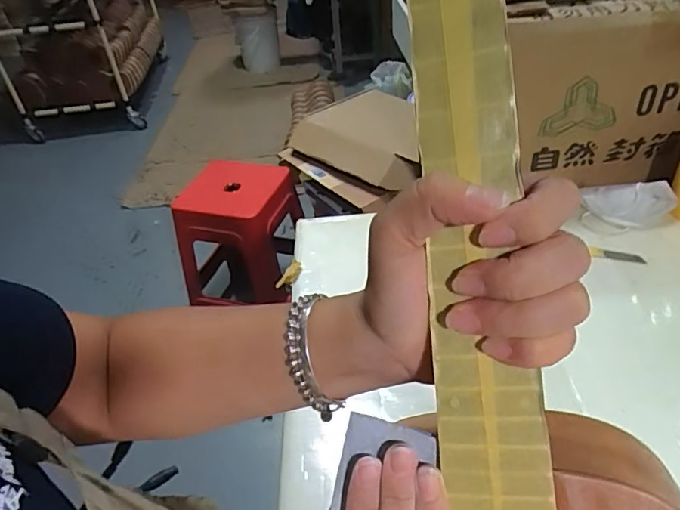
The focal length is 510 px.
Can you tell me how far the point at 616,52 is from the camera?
0.682 m

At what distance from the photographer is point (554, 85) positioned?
701 mm

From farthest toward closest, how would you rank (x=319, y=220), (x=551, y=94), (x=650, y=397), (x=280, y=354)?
(x=319, y=220)
(x=551, y=94)
(x=650, y=397)
(x=280, y=354)

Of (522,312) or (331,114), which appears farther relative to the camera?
(331,114)

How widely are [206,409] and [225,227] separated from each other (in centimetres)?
117.3

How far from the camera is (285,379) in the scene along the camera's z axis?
26.5cm

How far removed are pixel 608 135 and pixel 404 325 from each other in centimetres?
71.1

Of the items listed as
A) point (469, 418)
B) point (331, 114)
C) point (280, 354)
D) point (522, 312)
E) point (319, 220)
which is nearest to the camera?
point (522, 312)

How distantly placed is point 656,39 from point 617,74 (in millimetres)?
59

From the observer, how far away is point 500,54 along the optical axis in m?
0.192

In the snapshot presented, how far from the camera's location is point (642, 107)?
74.8cm

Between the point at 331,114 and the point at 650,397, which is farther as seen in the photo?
the point at 331,114

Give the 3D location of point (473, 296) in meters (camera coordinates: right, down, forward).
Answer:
(0.053, 0.017, 0.203)

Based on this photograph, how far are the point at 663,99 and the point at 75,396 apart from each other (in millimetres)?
824

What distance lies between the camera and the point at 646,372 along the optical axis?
0.544m

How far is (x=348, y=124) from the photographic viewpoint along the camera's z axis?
1505 millimetres

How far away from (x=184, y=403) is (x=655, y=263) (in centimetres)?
67.0

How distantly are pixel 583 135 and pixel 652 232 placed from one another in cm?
17.5

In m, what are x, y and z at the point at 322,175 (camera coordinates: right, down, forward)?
(-0.041, -0.186, 1.212)

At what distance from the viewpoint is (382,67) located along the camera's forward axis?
2.397 meters

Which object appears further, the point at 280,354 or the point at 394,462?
the point at 280,354

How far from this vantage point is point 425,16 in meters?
0.201

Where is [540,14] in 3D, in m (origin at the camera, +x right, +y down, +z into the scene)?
(0.265, -0.317, 0.678)
